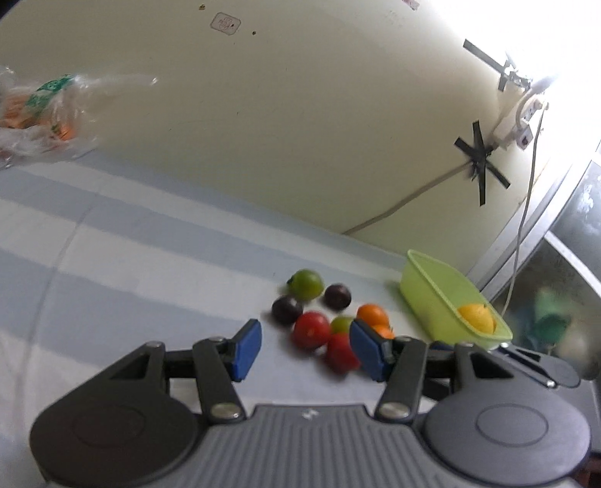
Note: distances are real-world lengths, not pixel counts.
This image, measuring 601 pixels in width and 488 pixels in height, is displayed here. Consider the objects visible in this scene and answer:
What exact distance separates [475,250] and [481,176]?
22.3cm

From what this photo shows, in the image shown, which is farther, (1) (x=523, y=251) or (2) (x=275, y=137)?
(1) (x=523, y=251)

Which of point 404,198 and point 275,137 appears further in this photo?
point 404,198

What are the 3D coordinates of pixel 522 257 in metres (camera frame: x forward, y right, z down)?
(0.583, 0.577, 0.028)

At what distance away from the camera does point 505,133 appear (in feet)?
1.320

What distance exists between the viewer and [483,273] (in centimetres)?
64.6

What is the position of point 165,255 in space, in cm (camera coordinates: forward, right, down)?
(21.9, -11.2, 0.9)

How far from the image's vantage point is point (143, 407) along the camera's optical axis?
54mm

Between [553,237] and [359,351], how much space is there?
2.398 feet

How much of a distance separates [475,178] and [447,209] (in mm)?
90

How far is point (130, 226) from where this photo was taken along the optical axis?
22.6 cm

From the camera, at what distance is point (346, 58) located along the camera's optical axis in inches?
12.76

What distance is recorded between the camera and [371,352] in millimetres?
106

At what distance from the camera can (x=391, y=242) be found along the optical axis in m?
0.541

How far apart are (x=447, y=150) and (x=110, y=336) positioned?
0.534 metres

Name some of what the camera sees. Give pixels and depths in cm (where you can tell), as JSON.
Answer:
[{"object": "cable", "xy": [403, 203]}, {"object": "green basket", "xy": [426, 287], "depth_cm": 33.1}, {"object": "green fruit", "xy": [306, 283], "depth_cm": 25.2}]

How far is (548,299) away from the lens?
0.498 metres

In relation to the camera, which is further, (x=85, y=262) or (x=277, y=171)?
(x=277, y=171)
